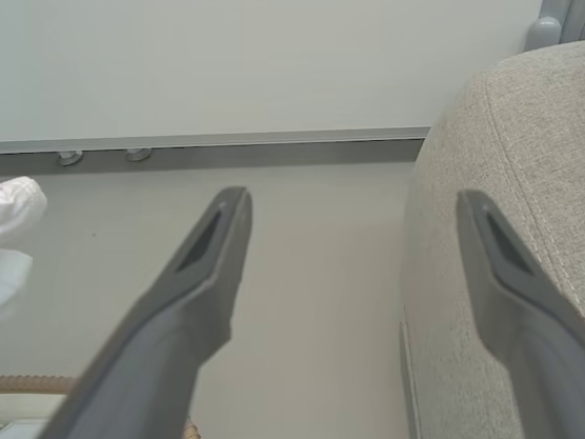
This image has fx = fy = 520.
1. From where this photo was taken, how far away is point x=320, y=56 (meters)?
0.62 meters
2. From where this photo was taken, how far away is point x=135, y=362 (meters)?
0.07 meters
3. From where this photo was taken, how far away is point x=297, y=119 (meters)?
0.69 meters
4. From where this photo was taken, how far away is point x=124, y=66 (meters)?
0.64 meters
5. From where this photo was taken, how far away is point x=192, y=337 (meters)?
0.08 meters
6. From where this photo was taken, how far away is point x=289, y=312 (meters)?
0.60 meters
